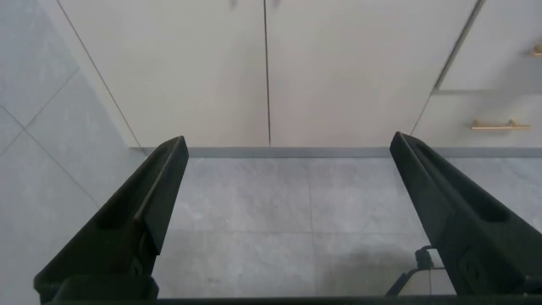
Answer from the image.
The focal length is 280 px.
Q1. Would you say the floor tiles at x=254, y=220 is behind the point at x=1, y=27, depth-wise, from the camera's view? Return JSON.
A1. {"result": true}

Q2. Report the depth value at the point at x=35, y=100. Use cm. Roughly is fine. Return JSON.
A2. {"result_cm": 57}

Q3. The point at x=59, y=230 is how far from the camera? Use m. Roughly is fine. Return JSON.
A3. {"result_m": 0.64}

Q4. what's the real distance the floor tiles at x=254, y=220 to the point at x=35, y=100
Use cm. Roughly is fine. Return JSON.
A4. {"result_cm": 63}

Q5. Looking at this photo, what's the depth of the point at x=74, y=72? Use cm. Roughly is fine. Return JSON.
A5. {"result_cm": 67}

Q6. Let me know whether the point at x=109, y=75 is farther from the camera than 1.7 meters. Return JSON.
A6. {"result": false}

